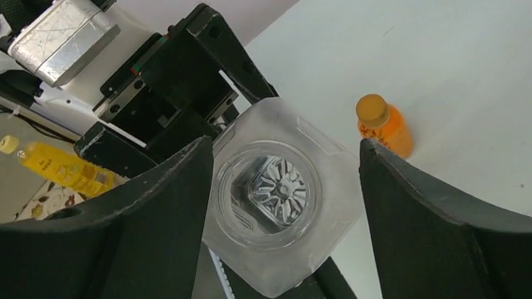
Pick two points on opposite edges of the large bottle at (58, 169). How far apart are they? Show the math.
Real size: about 5.8 cm
Edge pixels: (54, 181), (66, 152)
Size in pixels = sqrt((66 - 54)^2 + (181 - 152)^2) = 31 px
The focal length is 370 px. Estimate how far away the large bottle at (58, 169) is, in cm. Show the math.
Distance from the camera = focal length * real size / size in pixels = 370 * 5.8 / 31 = 69.2 cm
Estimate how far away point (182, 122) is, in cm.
26.2
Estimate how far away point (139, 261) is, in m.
0.08
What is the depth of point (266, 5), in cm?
87.5
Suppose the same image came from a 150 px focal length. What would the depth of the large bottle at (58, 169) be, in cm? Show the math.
Distance from the camera = focal length * real size / size in pixels = 150 * 5.8 / 31 = 28.1 cm
